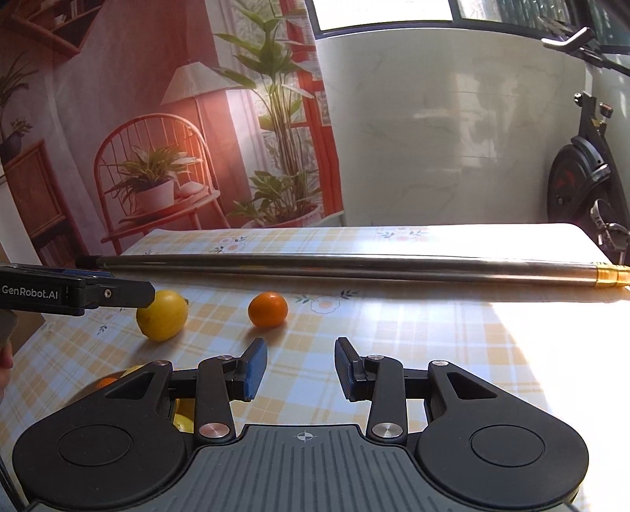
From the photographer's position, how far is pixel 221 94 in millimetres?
838

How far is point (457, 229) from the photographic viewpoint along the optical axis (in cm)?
39.8

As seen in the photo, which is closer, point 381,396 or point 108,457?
point 108,457

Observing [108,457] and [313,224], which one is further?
[313,224]

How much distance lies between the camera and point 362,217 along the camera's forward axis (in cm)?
142.5

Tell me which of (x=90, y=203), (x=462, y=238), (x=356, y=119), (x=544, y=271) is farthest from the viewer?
(x=356, y=119)

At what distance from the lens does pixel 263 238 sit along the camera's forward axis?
49.0 centimetres

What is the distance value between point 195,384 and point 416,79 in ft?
4.458

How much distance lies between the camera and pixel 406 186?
50.48 inches

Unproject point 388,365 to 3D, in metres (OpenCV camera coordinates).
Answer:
(0.030, 0.031, 0.094)

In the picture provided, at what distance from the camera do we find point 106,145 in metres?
0.737

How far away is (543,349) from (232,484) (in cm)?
27.3

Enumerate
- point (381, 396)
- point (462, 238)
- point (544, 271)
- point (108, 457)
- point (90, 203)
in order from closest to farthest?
point (108, 457), point (381, 396), point (544, 271), point (462, 238), point (90, 203)

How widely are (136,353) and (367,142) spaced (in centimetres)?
125.4

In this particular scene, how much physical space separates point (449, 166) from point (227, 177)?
0.968 metres

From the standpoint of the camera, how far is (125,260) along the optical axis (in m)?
0.486

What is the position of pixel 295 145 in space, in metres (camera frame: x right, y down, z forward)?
(-0.024, -0.489, 1.036)

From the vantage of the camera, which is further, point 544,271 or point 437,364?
point 544,271

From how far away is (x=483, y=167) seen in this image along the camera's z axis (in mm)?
1099

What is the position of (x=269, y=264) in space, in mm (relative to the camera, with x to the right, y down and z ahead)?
(-40, -13, 368)

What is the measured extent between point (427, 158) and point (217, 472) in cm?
139.6

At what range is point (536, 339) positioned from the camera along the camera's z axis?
0.657 feet

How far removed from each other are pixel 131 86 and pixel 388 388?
3.458 feet
